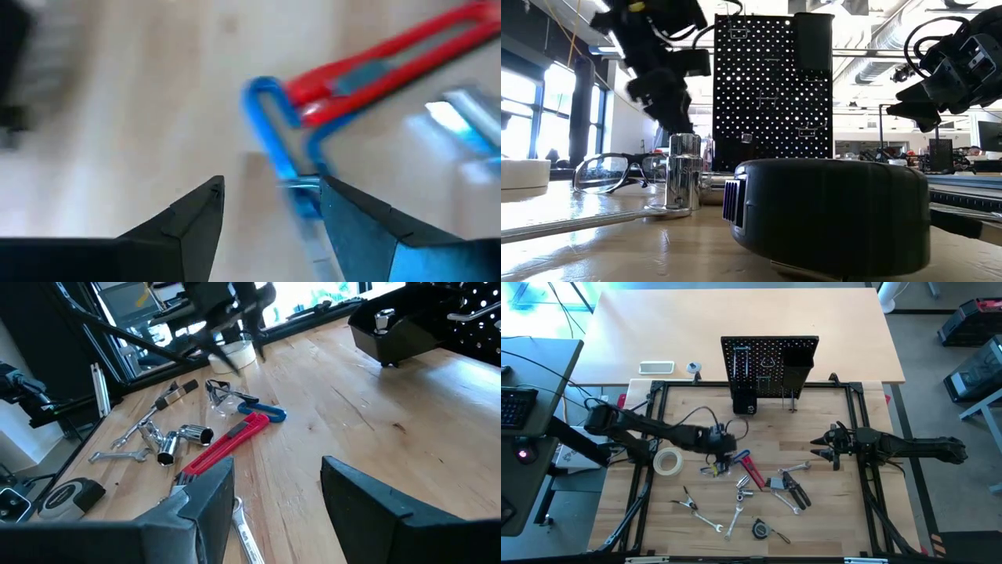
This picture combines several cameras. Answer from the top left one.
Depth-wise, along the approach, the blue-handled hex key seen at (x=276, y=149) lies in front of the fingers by 6.1 centimeters.
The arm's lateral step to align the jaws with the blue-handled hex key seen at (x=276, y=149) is 0.5 centimeters to the right.
